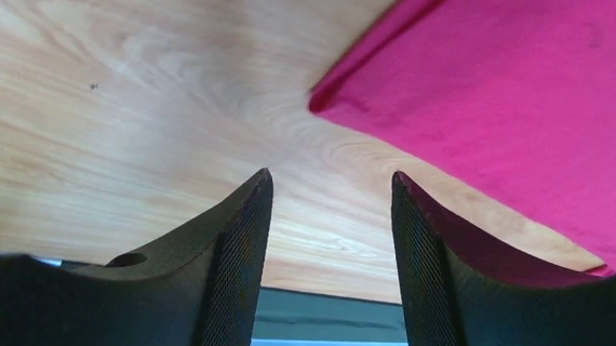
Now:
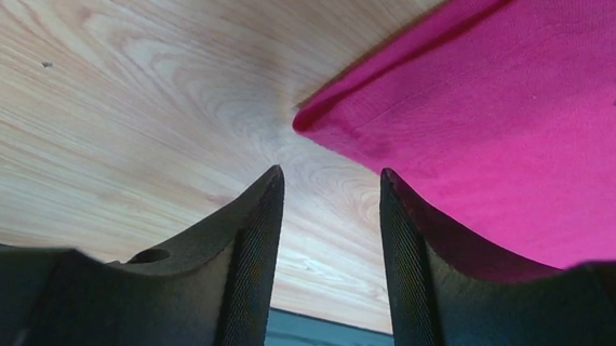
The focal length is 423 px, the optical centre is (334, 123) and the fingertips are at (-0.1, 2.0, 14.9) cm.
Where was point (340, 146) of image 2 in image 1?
[354, 122]
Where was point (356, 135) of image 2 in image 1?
[366, 109]
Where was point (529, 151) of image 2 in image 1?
[524, 103]
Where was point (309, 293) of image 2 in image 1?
[348, 274]
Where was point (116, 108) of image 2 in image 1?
[154, 117]
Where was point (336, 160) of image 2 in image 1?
[352, 136]
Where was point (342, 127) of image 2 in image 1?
[352, 103]
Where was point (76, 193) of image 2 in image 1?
[127, 201]
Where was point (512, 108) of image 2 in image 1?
[501, 64]
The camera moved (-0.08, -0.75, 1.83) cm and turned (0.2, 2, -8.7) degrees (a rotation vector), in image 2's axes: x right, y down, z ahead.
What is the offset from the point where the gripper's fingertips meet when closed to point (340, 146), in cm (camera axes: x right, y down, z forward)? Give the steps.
In image 1: (354, 122)
Lens distortion: small
Without the rotation = (354, 122) rotated by (-0.2, -2, 8.7) degrees = (339, 125)
Disparity in y = 125 − 146 = -21 px
Pixels from centre = 125 − 123 = 2 px
Depth = (focal length × move down − pixels from centre × move ahead) / disparity = (423 × (-0.75) − 2 × 1.83) / (-21) = (-317.25 − 3.66) / (-21) = -320.91 / (-21) = 15.3 cm
Right of the camera = (x − centre x) × depth / focal length = (340 − 334) × 15.3 / 423 = 0.2 cm
Down from the camera = (y − centre y) × depth / focal length = (146 − 123) × 15.3 / 423 = 0.8 cm
Offset = (right, down, depth) − fingertips = (0.2, 0.8, 15.3) − (-0.1, 2.0, 14.9) = (0.3, -1.2, 0.4) cm
If I closed now, would that point be between the fingertips? maybe
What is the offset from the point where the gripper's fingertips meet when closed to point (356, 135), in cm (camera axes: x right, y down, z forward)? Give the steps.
In image 1: (366, 109)
Lens distortion: small
Without the rotation = (366, 109) rotated by (-0.2, -2, 8.7) degrees = (353, 114)
Disparity in y = 114 − 135 = -21 px
Pixels from centre = 114 − 123 = -9 px
Depth = (focal length × move down − pixels from centre × move ahead) / disparity = (423 × (-0.75) − (-9) × 1.83) / (-21) = (-317.25 − (-16.47)) / (-21) = -300.78 / (-21) = 14.3 cm
Right of the camera = (x − centre x) × depth / focal length = (356 − 334) × 14.3 / 423 = 0.7 cm
Down from the camera = (y − centre y) × depth / focal length = (135 − 123) × 14.3 / 423 = 0.4 cm
Offset = (right, down, depth) − fingertips = (0.7, 0.4, 14.3) − (-0.1, 2.0, 14.9) = (0.8, -1.6, -0.6) cm
If I closed now, would that point be between the fingertips? maybe
